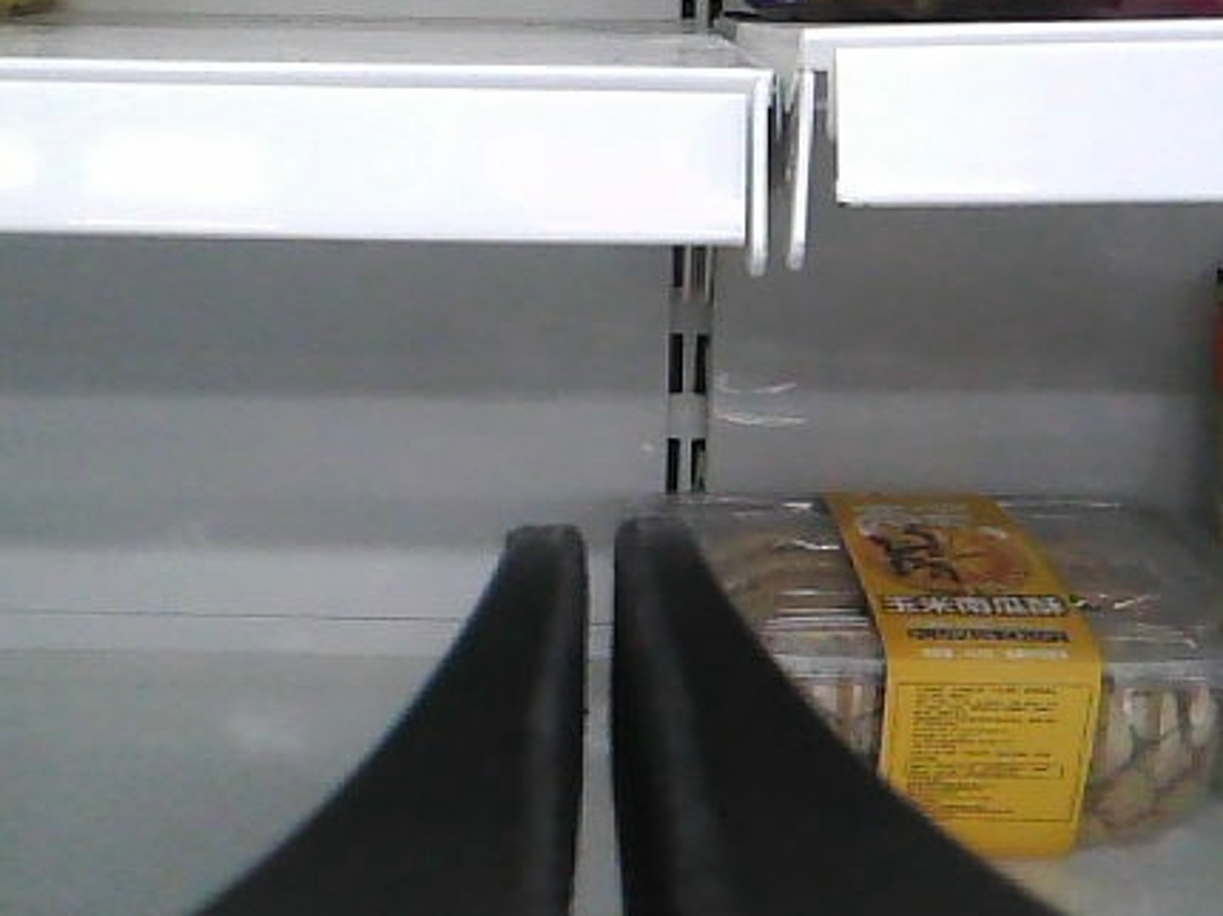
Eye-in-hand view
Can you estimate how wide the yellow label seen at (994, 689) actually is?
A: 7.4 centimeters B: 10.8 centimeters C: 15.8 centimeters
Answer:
A: 7.4 centimeters
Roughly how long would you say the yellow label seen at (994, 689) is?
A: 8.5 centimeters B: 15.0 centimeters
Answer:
B: 15.0 centimeters
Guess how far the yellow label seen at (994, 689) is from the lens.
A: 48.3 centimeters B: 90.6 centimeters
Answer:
A: 48.3 centimeters
